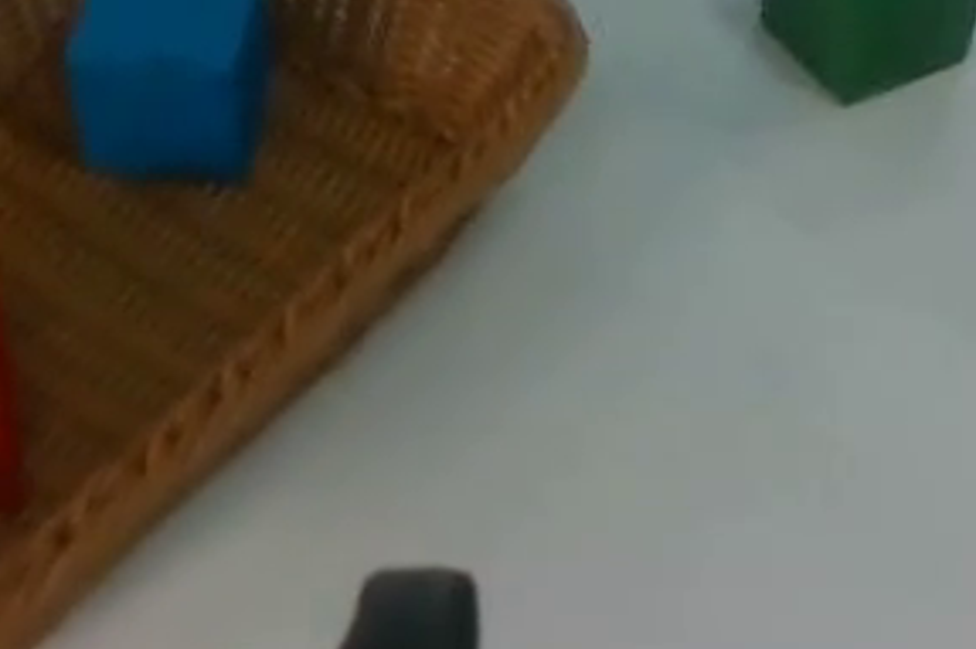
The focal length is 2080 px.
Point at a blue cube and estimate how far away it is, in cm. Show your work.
Pixel: (164, 56)
Edges: (65, 59), (266, 68)
Apparent span = sqrt((266 - 65)**2 + (68 - 59)**2) = 201 px
True span ~ 6.1 cm
Depth = focal length * true span / apparent span = 2080 * 6.1 / 201 = 63.1 cm
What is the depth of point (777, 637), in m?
0.531
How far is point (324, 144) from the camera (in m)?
0.640
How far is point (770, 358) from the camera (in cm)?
59.5
